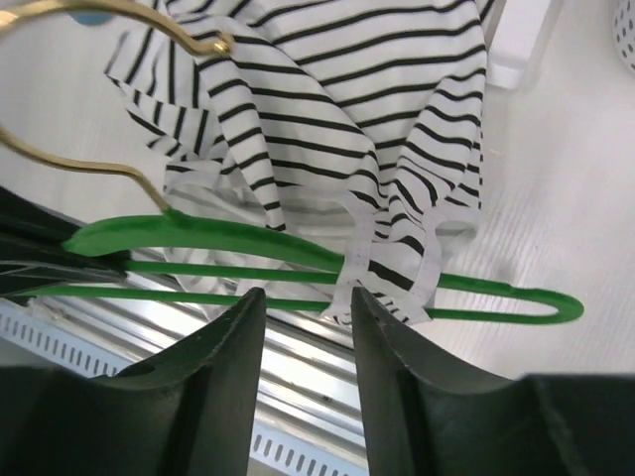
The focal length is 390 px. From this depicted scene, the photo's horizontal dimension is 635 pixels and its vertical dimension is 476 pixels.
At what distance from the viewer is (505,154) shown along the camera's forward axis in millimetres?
301

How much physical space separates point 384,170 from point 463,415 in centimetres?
27.2

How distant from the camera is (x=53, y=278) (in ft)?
0.624

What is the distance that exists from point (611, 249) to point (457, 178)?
13.0 centimetres

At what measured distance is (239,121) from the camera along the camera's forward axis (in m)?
0.287

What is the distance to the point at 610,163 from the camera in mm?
285

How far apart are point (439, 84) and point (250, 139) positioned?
5.74 inches

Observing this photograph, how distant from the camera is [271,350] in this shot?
1.180 ft

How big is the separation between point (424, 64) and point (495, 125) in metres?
0.074

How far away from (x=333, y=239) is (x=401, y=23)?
6.79 inches

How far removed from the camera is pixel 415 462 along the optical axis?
0.211ft

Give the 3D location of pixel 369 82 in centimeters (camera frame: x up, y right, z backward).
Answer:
(12.1, 4.0, -29.6)

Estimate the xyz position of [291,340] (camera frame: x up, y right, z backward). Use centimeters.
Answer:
(-9.1, -2.4, -35.5)

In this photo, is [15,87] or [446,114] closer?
[446,114]

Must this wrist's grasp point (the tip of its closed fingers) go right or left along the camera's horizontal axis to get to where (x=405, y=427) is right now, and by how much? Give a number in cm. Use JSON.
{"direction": "right", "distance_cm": 1.8}

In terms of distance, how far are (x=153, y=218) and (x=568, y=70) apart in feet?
1.015

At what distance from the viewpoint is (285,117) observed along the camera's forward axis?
0.312m

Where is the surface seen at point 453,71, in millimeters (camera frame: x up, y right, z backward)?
(125, 101, -286)

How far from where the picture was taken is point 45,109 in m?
0.396

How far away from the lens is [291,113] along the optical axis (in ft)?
1.016

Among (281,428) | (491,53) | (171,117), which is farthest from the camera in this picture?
(281,428)

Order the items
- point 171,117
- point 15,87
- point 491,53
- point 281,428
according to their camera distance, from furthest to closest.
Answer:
1. point 15,87
2. point 281,428
3. point 171,117
4. point 491,53

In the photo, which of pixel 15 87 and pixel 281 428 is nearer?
pixel 281 428

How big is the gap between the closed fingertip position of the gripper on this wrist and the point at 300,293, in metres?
0.166

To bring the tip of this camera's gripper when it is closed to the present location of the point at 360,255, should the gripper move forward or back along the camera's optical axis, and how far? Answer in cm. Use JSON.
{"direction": "forward", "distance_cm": 2.3}

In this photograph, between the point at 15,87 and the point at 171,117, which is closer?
the point at 171,117

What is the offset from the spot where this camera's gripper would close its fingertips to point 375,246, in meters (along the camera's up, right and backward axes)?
(0.018, 0.030, -0.028)
